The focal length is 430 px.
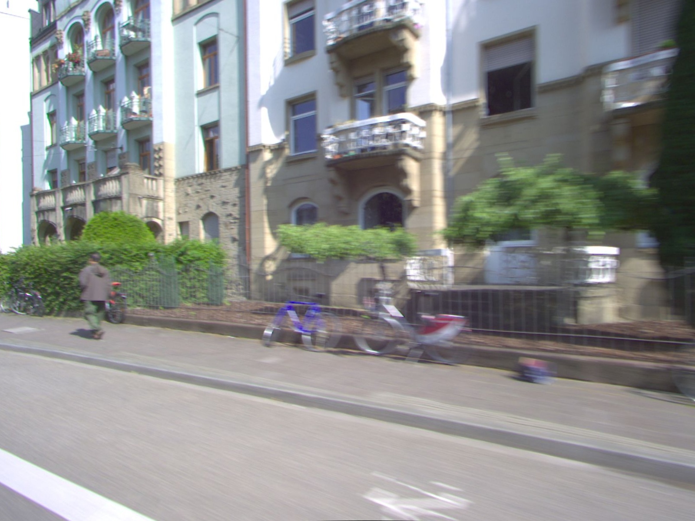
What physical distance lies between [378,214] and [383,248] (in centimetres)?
578

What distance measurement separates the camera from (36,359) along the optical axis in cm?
762

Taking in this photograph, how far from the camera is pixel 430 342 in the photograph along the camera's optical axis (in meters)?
5.89

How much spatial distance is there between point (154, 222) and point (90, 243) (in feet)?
22.1

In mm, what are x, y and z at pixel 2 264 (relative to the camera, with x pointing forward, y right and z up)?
(17517, -13582, -163)

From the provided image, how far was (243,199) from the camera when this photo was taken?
17.4 m

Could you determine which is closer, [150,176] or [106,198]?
[106,198]

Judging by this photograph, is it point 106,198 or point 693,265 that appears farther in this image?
point 106,198

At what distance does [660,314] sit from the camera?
903cm

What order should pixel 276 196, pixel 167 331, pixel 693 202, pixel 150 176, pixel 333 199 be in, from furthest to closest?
1. pixel 150 176
2. pixel 276 196
3. pixel 333 199
4. pixel 167 331
5. pixel 693 202

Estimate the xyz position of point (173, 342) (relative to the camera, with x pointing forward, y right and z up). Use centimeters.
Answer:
(838, -335, -152)

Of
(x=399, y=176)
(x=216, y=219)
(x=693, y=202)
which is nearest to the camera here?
(x=693, y=202)

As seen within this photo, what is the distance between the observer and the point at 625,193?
221 inches

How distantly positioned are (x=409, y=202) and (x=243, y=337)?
6347 millimetres

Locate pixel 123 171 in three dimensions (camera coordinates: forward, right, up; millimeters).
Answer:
(18648, -9476, 3642)

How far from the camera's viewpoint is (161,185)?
19490 millimetres

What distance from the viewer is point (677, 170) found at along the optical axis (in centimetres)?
495

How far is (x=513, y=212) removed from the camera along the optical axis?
6134 millimetres

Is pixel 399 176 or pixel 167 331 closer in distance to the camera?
pixel 167 331

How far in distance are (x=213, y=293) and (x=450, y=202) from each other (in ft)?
25.2

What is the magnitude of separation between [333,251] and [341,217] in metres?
5.42

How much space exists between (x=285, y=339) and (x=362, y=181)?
723 centimetres

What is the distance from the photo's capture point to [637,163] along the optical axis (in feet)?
30.8
